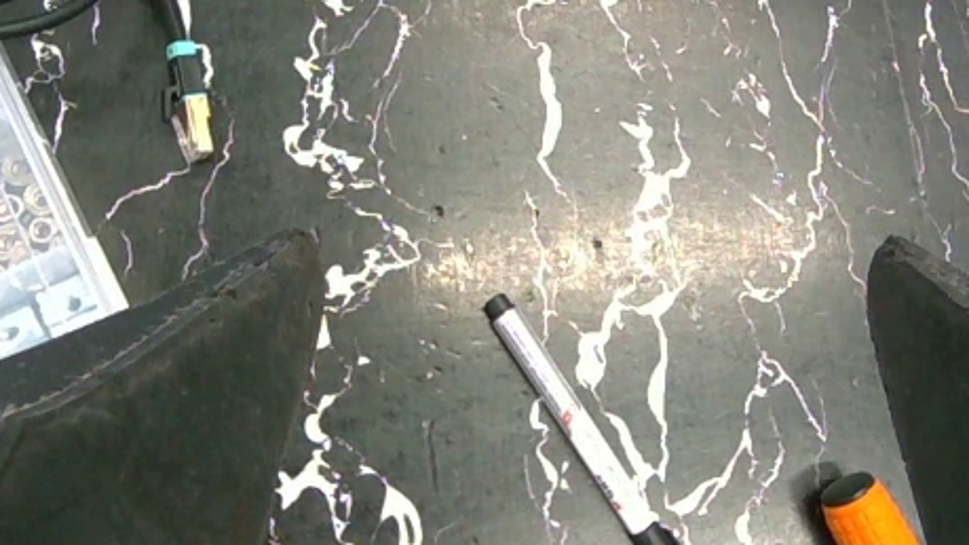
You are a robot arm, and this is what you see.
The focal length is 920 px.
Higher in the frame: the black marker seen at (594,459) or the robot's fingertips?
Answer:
the robot's fingertips
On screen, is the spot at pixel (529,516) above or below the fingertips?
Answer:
below
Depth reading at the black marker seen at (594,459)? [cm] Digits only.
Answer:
33.3
